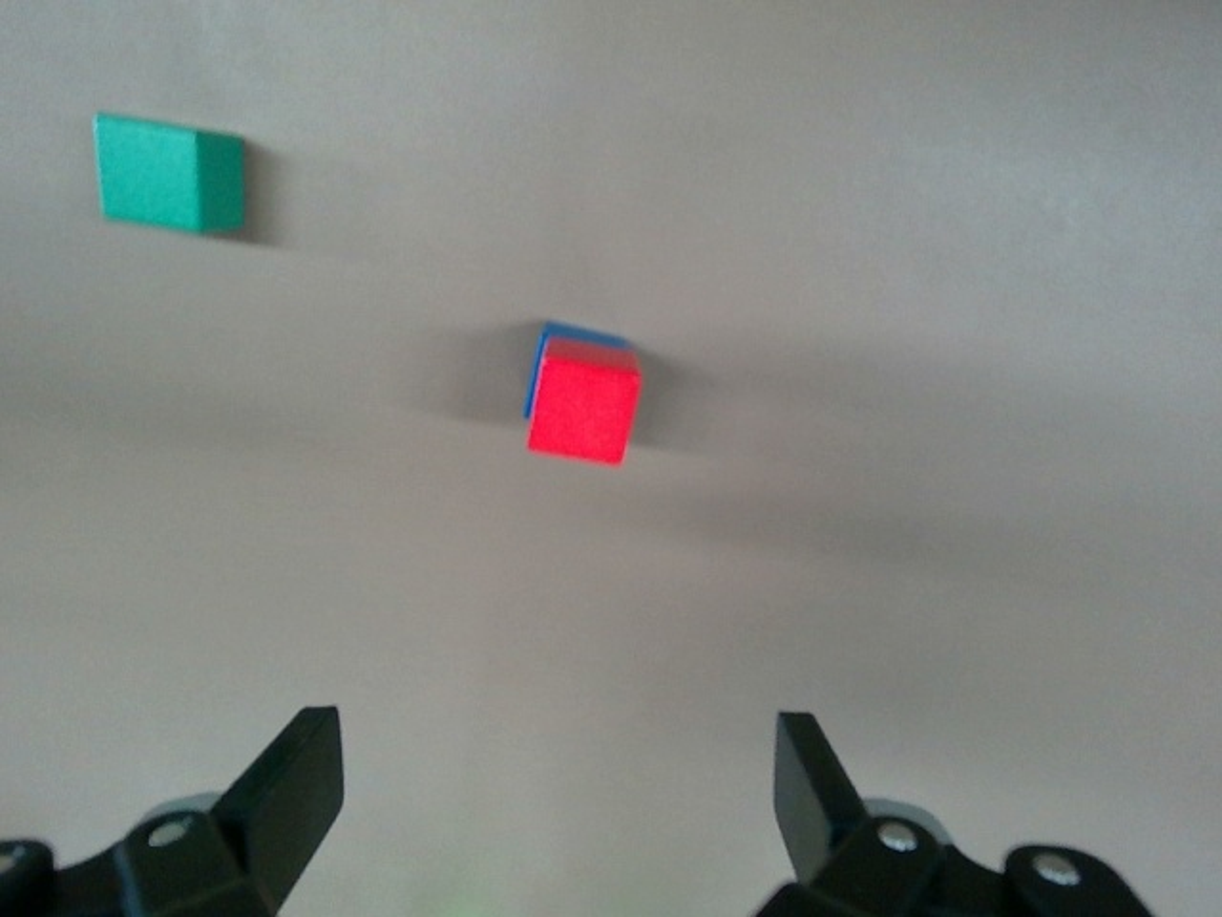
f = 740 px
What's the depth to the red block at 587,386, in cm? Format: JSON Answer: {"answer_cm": 36.0}
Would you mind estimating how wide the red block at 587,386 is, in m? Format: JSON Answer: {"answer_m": 0.048}
